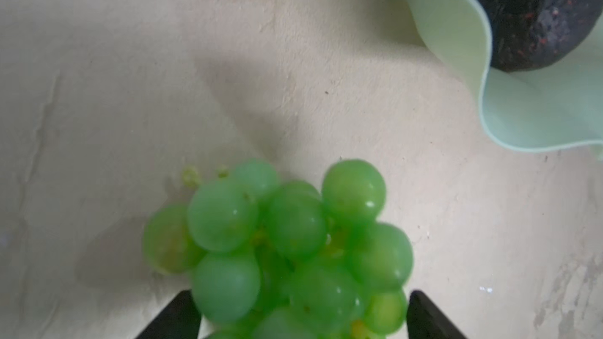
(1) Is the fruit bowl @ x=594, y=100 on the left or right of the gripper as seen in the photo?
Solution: right
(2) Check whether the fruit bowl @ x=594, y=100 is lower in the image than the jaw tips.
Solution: no
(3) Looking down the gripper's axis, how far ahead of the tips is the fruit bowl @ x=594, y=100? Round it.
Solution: 7 centimeters
